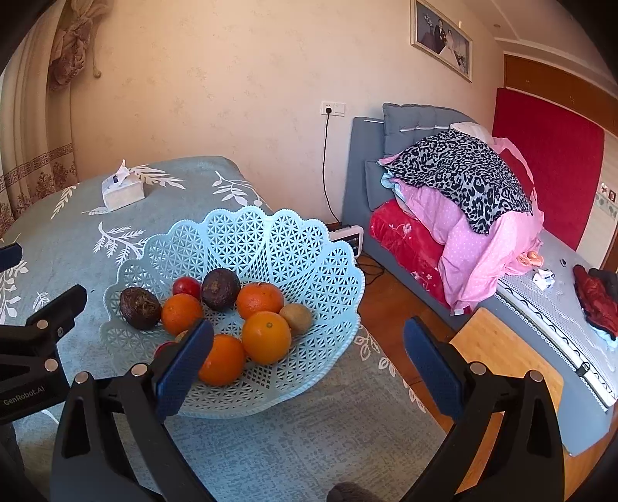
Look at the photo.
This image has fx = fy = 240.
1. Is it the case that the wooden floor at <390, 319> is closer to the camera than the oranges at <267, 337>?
no
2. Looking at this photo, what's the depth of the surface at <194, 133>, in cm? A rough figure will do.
Depth: 104 cm.
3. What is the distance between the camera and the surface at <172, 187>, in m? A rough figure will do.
It's about 0.46 m away.
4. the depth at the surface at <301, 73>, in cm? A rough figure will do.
Its depth is about 109 cm.
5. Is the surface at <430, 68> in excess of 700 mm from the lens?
yes
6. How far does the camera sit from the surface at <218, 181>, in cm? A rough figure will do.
Roughly 50 cm.
